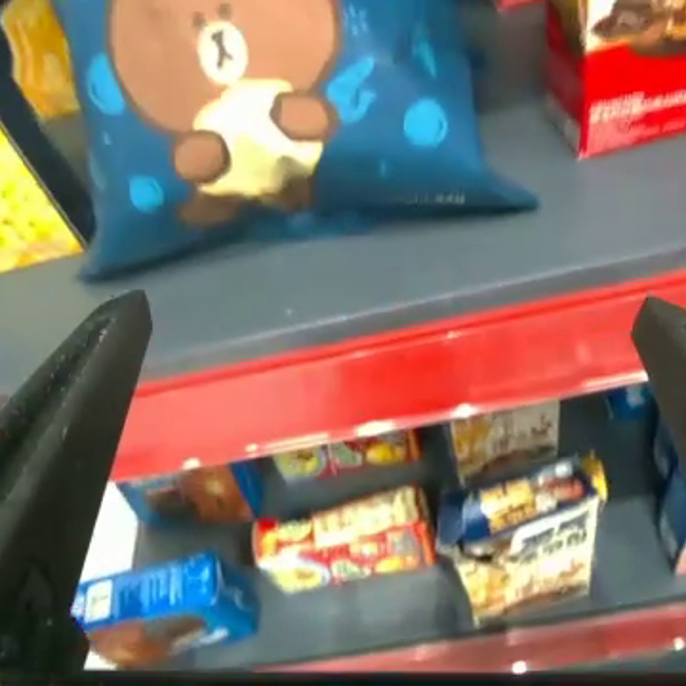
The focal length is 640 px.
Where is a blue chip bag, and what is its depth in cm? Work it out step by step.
Position in the image: (281, 121)
Edges: (90, 136), (470, 93)
Size in pixels = sqrt((470 - 90)**2 + (136 - 93)**2) = 382 px
Physical size ~ 14.4 cm
Depth = focal length * physical size / size in pixels = 640 * 14.4 / 382 = 24.1 cm
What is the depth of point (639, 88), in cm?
25.9
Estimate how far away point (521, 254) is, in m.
0.249
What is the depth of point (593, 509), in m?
0.432
